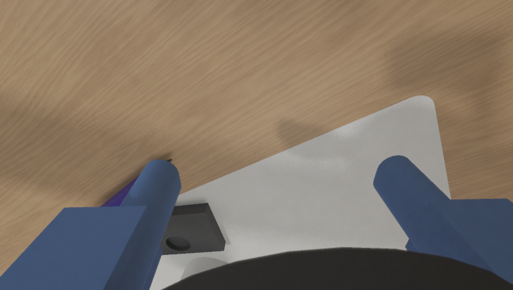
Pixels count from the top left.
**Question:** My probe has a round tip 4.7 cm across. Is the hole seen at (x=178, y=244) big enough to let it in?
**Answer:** Nope

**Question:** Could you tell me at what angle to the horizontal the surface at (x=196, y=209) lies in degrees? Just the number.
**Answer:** 90

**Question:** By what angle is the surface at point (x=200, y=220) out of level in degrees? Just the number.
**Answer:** 0

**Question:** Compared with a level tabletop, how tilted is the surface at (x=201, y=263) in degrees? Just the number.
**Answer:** 82

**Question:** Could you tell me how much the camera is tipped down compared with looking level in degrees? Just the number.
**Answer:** 55

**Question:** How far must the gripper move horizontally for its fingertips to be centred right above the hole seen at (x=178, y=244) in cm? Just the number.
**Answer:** 20.3

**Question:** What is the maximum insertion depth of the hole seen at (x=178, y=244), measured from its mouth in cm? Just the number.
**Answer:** 0.5

